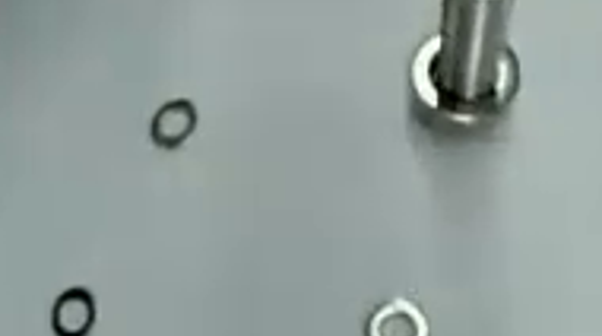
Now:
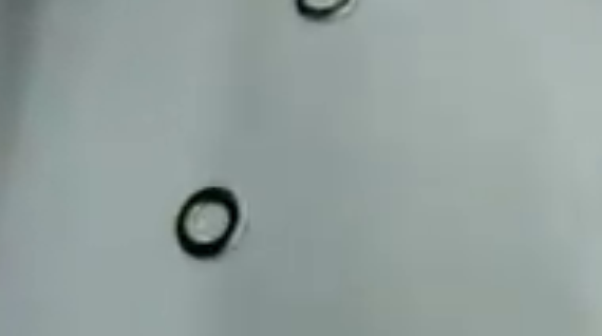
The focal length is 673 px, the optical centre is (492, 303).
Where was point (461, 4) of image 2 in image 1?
[278, 143]
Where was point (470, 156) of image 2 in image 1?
[263, 285]
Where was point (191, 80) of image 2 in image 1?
[71, 188]
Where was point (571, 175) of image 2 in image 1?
[337, 308]
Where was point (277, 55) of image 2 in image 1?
[133, 175]
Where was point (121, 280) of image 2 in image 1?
out of view
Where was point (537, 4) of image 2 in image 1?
[339, 147]
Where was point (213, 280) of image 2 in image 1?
out of view
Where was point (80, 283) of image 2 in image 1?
out of view
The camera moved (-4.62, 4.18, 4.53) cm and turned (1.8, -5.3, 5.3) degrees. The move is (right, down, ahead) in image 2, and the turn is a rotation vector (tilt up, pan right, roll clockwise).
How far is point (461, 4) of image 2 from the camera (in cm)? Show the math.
Match in image 1: (278, 143)
Lens distortion: too large to triangulate
Depth by eye ≈ 17.1 cm
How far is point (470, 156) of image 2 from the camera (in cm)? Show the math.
Match in image 1: (263, 285)
Lens distortion: too large to triangulate
Depth by eye ≈ 15.9 cm
